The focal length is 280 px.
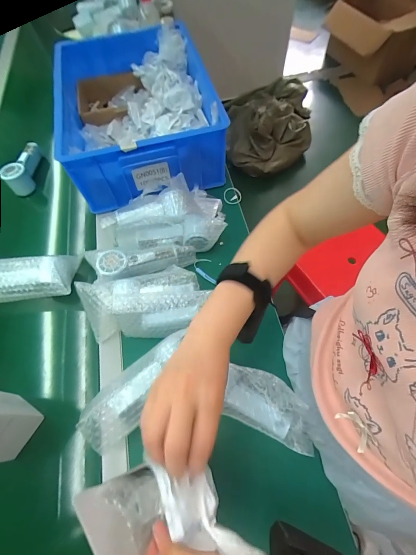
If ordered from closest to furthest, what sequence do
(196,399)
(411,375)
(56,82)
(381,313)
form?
(411,375) → (381,313) → (196,399) → (56,82)

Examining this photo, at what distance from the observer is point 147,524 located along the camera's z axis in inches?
10.52

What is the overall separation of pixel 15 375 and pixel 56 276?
3.125 ft

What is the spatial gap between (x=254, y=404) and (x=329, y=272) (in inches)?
18.83

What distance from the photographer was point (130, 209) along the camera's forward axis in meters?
0.59

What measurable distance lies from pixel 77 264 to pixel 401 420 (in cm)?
58.3

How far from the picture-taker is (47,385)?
935 mm

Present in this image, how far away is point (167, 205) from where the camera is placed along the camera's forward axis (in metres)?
0.58

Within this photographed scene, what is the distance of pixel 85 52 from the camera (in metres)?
0.71

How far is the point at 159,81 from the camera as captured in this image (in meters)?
0.69

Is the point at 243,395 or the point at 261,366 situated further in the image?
the point at 261,366

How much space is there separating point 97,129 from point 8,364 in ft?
3.31

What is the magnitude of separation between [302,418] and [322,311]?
15.1 cm

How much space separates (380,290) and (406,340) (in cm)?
3.9

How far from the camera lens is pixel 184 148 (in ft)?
1.89

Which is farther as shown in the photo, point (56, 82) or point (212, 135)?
point (56, 82)

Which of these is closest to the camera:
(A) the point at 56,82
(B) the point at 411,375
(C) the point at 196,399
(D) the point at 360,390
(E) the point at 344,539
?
(B) the point at 411,375

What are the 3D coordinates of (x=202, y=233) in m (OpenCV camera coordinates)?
(-0.011, -0.086, 0.557)

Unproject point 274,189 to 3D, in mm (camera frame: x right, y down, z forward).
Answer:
(424, -560, 1787)

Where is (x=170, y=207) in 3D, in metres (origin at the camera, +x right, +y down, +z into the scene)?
(-0.078, -0.144, 0.583)

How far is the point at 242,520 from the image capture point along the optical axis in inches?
16.01

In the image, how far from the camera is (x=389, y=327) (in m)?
0.20

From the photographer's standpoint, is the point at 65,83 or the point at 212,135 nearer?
the point at 212,135
